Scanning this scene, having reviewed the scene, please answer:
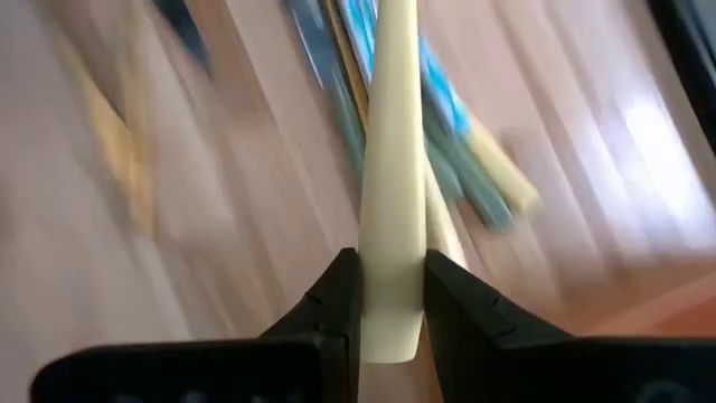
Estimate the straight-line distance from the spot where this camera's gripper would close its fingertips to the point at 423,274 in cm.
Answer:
1.5

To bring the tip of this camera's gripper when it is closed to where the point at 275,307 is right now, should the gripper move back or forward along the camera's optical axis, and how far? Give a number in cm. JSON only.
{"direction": "forward", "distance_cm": 9.6}

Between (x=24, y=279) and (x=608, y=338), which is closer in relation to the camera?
(x=608, y=338)

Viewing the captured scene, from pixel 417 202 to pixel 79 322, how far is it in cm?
19.1

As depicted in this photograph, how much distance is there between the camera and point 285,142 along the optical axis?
0.716ft

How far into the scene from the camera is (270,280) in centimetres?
20.7

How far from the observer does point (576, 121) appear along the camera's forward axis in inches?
10.57

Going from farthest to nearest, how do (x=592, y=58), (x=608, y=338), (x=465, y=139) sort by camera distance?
1. (x=592, y=58)
2. (x=465, y=139)
3. (x=608, y=338)

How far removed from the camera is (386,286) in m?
0.10

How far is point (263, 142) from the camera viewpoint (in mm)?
215

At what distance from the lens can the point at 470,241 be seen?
23.7 cm

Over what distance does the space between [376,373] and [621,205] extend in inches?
8.55

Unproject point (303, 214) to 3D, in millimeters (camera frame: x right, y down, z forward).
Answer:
(-36, 8, 215)

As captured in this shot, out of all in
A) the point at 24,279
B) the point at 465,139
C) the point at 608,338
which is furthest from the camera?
the point at 465,139

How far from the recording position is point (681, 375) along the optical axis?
1.44 inches

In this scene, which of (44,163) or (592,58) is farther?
(592,58)

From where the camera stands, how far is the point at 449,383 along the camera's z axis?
0.08 m

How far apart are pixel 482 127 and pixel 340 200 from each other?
11.3cm

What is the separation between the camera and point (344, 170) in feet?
0.73

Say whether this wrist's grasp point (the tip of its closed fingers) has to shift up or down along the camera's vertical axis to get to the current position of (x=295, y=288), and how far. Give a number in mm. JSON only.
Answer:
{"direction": "down", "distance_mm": 32}

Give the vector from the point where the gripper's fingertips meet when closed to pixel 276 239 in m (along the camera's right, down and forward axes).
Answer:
(-0.062, 0.003, 0.101)

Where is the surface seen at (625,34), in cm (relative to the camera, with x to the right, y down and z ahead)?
(21.1, -13.5, 28.8)

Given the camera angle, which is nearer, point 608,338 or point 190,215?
point 608,338

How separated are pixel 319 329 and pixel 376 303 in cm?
3.9

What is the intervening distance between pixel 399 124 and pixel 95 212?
18.0 centimetres

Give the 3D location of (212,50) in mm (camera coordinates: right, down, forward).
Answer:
(-92, -90, 215)

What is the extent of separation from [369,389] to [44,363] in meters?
0.17
